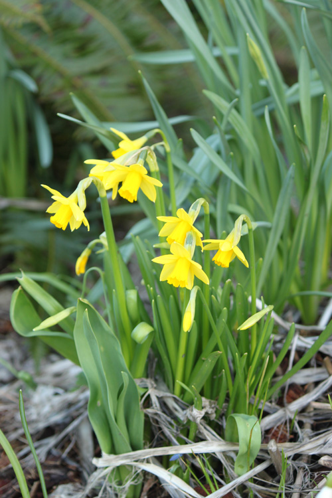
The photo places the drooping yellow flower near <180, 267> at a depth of 441 millimeters.
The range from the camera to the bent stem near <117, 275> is 499 millimeters.
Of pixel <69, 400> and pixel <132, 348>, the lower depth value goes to pixel <132, 348>.
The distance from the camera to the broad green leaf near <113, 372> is 504 millimeters.
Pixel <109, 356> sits 501 millimeters from the camera.
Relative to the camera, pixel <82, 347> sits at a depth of 486 millimeters.
